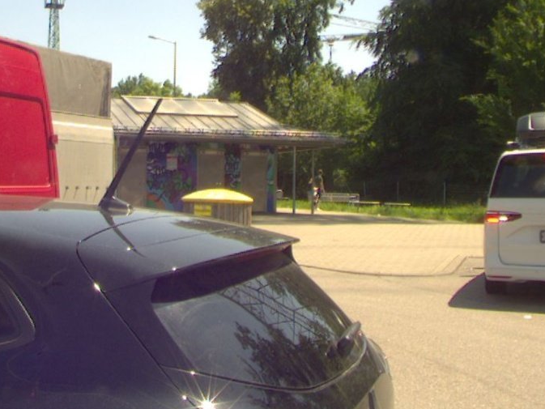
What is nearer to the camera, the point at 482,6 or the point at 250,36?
the point at 482,6

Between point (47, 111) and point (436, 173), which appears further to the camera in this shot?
point (436, 173)

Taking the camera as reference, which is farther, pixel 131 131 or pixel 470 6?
pixel 470 6

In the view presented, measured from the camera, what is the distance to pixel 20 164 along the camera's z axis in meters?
5.61

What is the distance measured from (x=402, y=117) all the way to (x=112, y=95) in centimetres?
4746

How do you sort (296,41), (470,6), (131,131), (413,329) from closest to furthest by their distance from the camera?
(413,329) → (131,131) → (470,6) → (296,41)

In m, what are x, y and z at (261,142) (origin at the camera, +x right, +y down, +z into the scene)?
(-0.50, -2.19, 29.23)

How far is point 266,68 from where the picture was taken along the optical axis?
65781mm

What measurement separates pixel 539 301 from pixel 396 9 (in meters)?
46.1

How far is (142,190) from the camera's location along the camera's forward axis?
29.1 m

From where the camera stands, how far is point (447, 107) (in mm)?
54322

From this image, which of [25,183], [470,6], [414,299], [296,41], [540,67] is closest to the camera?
[25,183]

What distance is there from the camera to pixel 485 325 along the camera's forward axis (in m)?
9.02

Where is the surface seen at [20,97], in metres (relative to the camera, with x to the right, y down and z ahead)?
(-1.86, -0.77, 5.66)

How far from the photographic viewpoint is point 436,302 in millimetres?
10559

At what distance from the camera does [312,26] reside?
6825 centimetres

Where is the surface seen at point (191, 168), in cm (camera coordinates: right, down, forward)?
(-308, -133, 2976)

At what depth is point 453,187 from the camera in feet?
177

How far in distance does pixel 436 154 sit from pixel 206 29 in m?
21.6

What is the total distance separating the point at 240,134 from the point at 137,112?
13.4 ft

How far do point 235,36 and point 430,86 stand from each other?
18.2 metres

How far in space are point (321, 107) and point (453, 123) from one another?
416 inches

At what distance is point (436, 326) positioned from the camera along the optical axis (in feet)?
29.0
